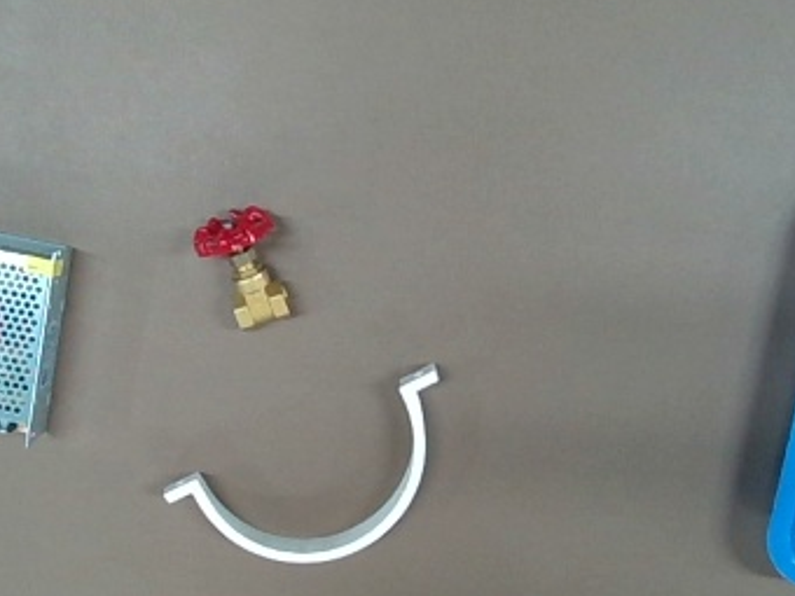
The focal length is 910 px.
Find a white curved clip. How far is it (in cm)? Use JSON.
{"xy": [284, 548], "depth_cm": 61.3}
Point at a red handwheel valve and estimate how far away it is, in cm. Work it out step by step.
Position in the image: (232, 237)
Edges: (228, 214), (265, 320)
Span in the image = sqrt((265 - 228)^2 + (320 - 214)^2) = 112 px
Physical span ≈ 7.1 cm
Depth = focal length * physical span / span in the image = 910 * 7.1 / 112 = 57.7 cm
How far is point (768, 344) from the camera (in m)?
0.60
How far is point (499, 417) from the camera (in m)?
0.61
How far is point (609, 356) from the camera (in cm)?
60.2
